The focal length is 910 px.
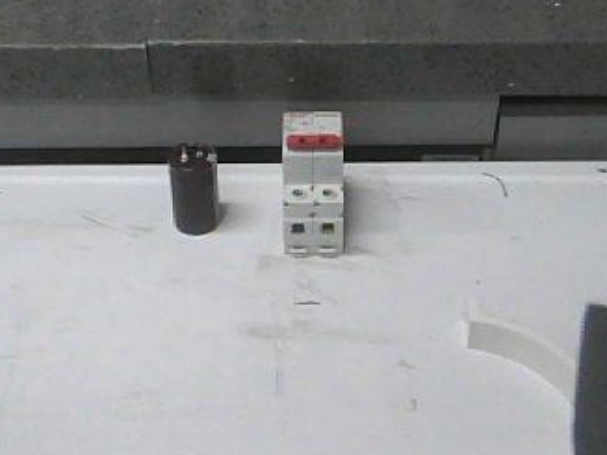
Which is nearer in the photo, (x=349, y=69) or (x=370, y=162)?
(x=349, y=69)

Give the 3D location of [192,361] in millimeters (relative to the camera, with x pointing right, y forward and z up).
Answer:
(-59, 489, -70)

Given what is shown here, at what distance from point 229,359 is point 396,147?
0.695ft

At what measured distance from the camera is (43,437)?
0.453 m

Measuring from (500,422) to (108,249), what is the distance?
0.814ft

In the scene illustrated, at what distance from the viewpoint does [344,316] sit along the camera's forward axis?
0.513 metres

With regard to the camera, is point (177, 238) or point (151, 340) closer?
point (151, 340)

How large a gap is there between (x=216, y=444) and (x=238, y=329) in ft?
0.246

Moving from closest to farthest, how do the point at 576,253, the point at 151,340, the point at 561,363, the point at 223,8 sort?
the point at 561,363
the point at 151,340
the point at 576,253
the point at 223,8

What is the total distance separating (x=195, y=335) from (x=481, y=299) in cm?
16.1

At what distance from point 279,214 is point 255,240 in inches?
1.12

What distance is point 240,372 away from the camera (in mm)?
483

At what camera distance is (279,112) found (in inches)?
23.83

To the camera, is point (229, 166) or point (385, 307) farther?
point (229, 166)

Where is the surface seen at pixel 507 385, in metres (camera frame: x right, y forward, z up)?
(0.103, 0.476, -0.079)

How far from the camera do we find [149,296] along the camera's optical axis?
1.723ft

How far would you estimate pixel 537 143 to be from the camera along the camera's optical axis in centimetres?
61.9

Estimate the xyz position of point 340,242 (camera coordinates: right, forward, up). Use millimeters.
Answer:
(22, 542, -9)

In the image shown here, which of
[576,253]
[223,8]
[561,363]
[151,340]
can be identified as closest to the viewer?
[561,363]

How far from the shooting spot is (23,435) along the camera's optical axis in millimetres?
453

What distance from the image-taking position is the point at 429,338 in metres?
0.500

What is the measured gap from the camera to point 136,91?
22.91 inches

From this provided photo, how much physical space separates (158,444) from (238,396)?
4.7cm
